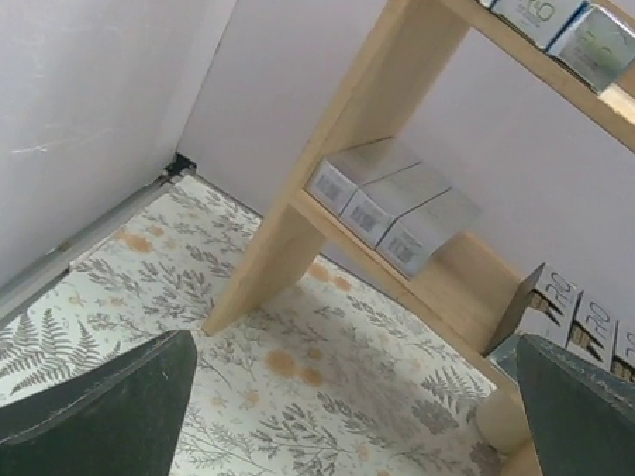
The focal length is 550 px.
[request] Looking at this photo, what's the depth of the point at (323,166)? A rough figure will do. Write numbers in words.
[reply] fifty centimetres
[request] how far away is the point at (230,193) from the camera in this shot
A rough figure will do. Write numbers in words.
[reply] eighty-eight centimetres
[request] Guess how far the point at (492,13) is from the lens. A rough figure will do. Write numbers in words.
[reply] thirty-nine centimetres
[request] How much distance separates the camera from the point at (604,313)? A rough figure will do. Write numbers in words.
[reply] fifty-five centimetres
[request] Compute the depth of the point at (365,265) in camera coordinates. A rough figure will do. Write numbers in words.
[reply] forty-nine centimetres
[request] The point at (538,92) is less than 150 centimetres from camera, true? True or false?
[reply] true
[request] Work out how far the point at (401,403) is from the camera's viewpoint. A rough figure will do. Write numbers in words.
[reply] sixty-nine centimetres
